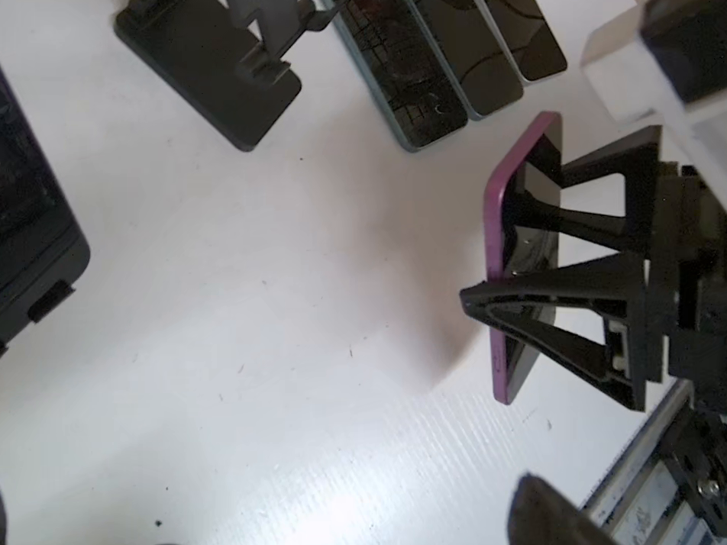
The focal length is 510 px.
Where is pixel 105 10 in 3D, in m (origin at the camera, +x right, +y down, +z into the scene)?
(-0.161, -0.154, 0.282)

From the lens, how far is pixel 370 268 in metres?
0.34

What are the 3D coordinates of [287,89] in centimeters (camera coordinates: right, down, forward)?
(-5.2, -11.6, 33.4)

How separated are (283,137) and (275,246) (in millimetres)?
72

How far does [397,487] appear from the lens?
0.32 metres

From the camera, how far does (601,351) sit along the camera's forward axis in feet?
0.83

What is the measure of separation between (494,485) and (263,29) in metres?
0.29

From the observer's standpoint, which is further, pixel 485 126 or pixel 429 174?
pixel 485 126

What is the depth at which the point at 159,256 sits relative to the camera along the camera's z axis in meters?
0.27

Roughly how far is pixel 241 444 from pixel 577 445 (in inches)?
9.67

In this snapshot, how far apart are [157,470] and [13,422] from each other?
72 millimetres

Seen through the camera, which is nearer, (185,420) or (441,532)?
(185,420)

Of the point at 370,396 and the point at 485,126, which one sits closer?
the point at 370,396

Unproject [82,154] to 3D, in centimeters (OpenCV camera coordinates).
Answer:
(-15.7, -6.1, 25.7)

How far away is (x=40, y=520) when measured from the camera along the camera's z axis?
21.7 centimetres

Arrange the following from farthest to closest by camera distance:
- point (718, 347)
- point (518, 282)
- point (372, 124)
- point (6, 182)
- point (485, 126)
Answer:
point (485, 126) → point (372, 124) → point (518, 282) → point (718, 347) → point (6, 182)

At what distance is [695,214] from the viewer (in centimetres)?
22.8

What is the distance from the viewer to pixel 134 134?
27.6 centimetres

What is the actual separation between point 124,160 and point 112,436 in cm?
13.9

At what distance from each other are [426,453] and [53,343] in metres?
0.22

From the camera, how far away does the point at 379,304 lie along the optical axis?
343 millimetres

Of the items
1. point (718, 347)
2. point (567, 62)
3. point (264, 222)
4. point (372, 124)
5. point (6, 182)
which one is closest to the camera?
point (6, 182)

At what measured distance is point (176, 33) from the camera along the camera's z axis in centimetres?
29.7
